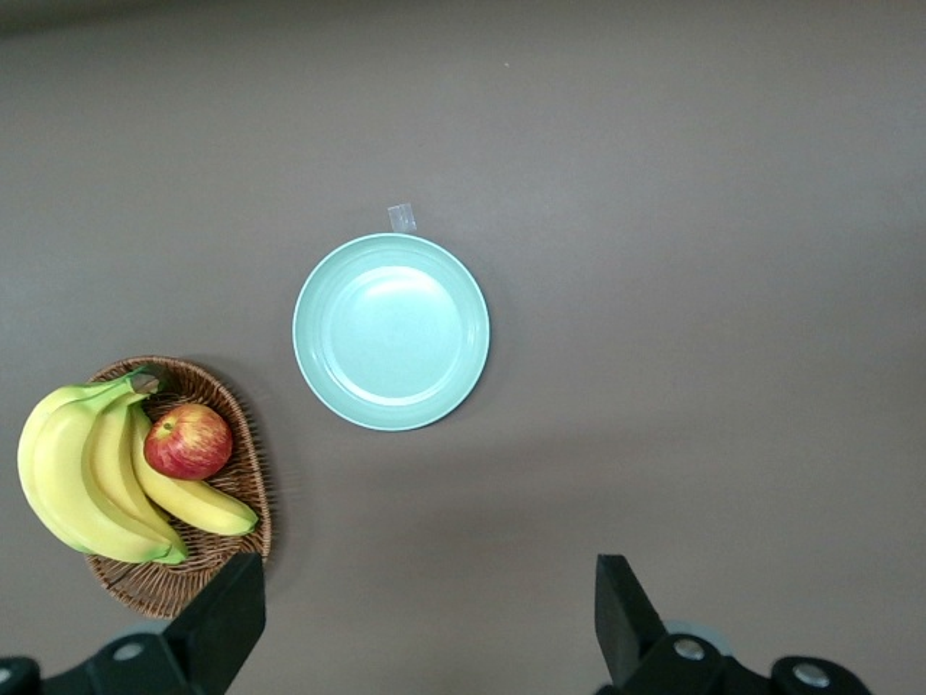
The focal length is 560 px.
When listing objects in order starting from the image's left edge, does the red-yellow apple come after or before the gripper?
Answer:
before
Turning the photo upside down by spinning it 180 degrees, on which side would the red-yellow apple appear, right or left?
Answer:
right
